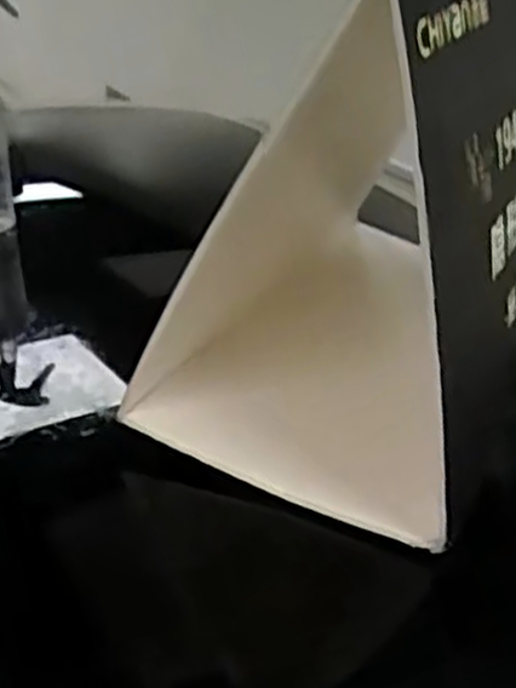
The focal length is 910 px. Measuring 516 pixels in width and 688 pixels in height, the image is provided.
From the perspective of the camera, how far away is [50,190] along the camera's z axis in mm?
2333

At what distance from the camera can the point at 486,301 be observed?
822 mm

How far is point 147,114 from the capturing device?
1.73 meters

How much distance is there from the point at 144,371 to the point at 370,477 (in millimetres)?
222

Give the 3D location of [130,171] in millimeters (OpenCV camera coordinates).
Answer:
(-259, -345, 1932)

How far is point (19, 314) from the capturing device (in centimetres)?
137.0

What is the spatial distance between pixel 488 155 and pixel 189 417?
34.7 cm

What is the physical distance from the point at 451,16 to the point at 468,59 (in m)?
0.05

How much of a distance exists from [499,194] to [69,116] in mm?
1095

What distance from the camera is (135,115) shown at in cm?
173.4

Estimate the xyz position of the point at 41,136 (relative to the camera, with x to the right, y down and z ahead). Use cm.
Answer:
(-38.4, -36.4, 170.8)

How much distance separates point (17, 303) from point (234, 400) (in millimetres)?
589

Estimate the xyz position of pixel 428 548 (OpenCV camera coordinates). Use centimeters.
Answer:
(13.6, 16.3, 70.9)

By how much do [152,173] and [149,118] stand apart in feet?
0.67

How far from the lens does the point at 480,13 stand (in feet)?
2.41

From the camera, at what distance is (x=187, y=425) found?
2.705ft

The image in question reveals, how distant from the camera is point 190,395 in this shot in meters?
0.85

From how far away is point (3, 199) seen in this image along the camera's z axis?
1.25m
